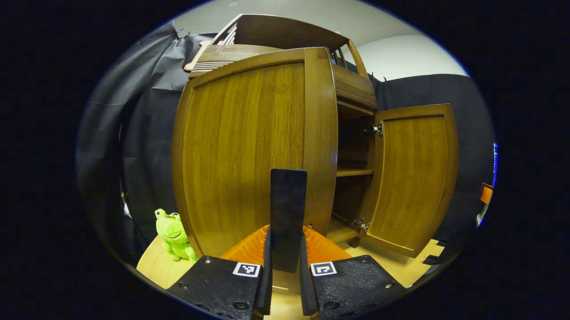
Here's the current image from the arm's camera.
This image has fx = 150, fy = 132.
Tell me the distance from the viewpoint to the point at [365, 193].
44.5 centimeters.

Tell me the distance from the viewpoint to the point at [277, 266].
11.4 centimeters.

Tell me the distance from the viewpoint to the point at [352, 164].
52.6 centimeters.

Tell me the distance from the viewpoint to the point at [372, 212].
39.4 centimeters.

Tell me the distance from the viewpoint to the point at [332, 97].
14.6 centimeters.

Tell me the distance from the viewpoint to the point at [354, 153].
51.4 centimeters.

